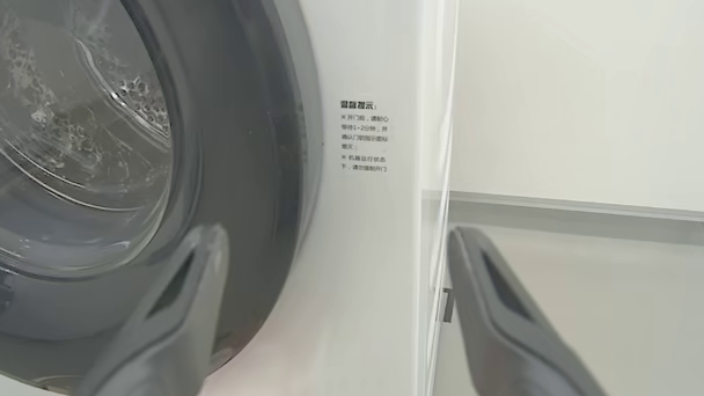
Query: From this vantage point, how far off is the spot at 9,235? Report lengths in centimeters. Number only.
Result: 45.2
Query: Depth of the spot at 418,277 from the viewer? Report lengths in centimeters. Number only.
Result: 37.9
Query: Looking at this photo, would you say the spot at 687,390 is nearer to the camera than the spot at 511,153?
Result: Yes.
